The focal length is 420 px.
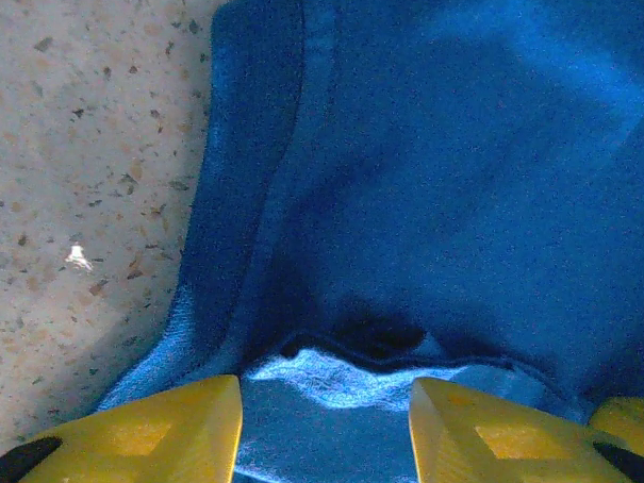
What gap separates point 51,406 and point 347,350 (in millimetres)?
78

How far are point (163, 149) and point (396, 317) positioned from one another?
7.8cm

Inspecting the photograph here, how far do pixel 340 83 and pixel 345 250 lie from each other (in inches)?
1.60

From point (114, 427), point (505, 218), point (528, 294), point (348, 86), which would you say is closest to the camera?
point (114, 427)

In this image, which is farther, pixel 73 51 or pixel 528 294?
pixel 528 294

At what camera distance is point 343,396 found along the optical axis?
111 mm

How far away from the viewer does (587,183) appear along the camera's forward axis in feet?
0.413

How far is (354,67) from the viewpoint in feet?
0.290

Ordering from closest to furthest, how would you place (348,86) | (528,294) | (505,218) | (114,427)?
(114,427) < (348,86) < (505,218) < (528,294)

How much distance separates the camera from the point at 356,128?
9.4cm

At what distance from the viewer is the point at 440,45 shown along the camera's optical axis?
0.298ft

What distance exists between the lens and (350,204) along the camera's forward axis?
0.102 m

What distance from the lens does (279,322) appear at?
10.9 centimetres

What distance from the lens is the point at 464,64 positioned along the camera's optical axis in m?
0.095

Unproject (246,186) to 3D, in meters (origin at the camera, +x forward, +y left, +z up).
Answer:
(0.092, 0.017, 0.012)

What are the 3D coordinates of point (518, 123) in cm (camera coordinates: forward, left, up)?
(10.6, -5.1, 3.0)

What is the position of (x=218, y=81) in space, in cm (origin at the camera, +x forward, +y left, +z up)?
(8.1, 2.0, 3.1)

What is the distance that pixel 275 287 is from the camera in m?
0.105

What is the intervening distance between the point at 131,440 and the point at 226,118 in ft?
0.206

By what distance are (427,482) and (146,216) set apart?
0.264 feet

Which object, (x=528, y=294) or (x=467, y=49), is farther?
(x=528, y=294)

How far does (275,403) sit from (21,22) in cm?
9.8

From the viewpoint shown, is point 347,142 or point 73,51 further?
point 347,142
